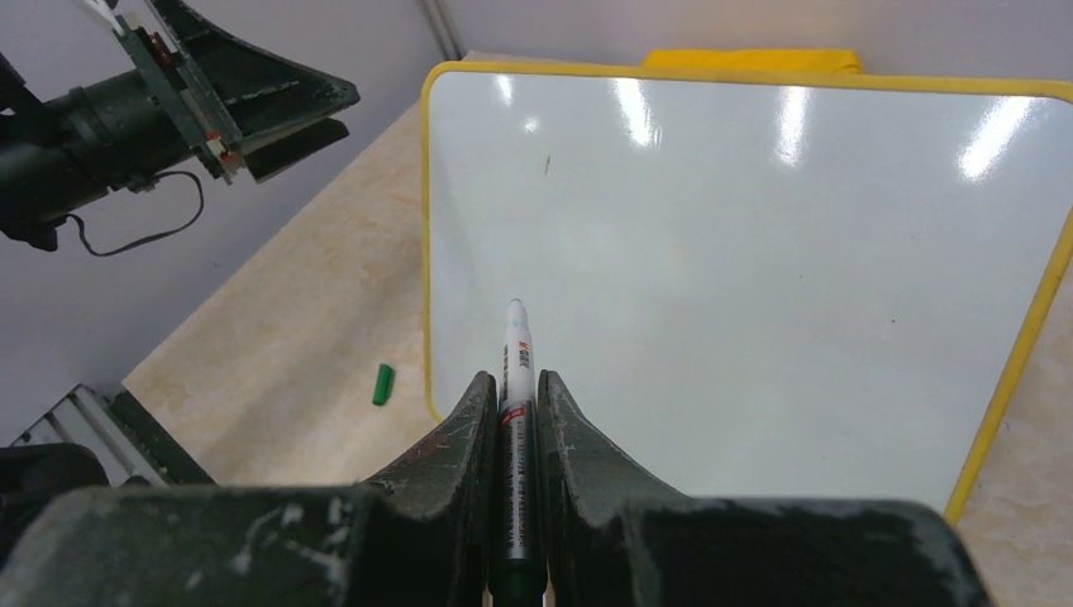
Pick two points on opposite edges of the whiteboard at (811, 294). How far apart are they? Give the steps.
Physical span ≈ 34.3 cm
Endpoints: (428, 276), (1029, 305)
Apparent span = √((1029 − 428)² + (305 − 276)²) = 602 px
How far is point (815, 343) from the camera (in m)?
0.284
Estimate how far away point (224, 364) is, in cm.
61.8
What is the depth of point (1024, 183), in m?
0.217
